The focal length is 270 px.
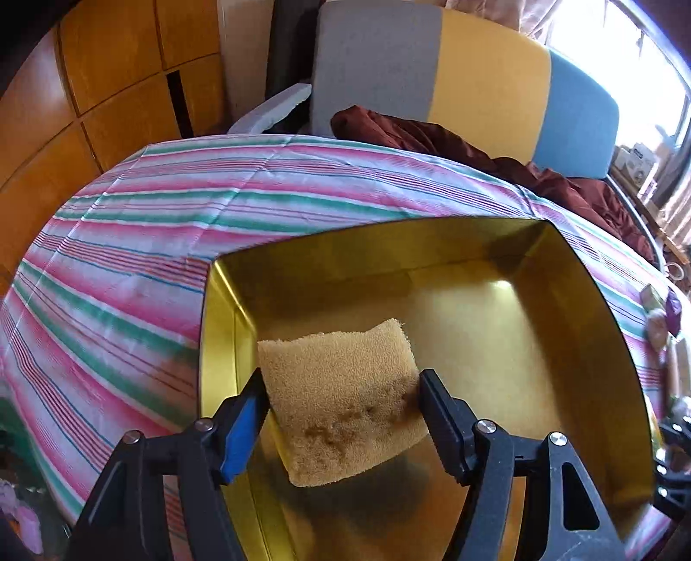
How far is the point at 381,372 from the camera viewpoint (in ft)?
0.345

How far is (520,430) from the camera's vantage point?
0.449 feet

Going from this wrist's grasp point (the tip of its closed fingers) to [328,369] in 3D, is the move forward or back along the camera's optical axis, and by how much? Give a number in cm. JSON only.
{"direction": "back", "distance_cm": 2.8}

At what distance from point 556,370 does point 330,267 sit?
200mm

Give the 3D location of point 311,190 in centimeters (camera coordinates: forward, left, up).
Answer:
(26.3, 3.4, 11.7)

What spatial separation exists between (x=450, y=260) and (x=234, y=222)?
0.665 feet

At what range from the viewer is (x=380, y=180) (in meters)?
0.275

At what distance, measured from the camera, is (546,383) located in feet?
0.502

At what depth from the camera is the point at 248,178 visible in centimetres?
27.8

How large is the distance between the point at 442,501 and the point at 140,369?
0.229 metres

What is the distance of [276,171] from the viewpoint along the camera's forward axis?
0.286 meters

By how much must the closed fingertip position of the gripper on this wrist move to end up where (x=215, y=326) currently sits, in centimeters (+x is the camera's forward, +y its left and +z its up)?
(0.6, 7.2, 2.0)

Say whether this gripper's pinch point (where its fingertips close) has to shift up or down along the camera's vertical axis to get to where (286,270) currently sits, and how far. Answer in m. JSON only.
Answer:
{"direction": "up", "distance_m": 0.055}

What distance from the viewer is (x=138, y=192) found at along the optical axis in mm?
284

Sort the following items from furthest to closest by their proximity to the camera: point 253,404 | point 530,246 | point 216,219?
1. point 216,219
2. point 530,246
3. point 253,404

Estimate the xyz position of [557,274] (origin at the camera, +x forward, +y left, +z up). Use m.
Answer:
(0.177, -0.190, 0.023)

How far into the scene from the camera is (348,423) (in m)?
0.099

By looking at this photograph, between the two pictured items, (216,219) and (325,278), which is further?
(216,219)

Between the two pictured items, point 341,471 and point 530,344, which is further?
point 530,344

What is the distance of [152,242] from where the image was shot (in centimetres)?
22.5

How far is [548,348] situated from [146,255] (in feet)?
1.266

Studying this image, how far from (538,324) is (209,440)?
0.781 ft

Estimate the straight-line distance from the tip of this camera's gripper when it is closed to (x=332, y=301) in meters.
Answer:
0.066

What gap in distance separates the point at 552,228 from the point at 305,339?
223 mm

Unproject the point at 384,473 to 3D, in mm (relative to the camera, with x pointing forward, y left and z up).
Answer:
(129, -24, -100)

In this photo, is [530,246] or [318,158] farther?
[318,158]

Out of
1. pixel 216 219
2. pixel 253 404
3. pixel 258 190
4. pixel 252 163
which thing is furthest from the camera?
pixel 252 163
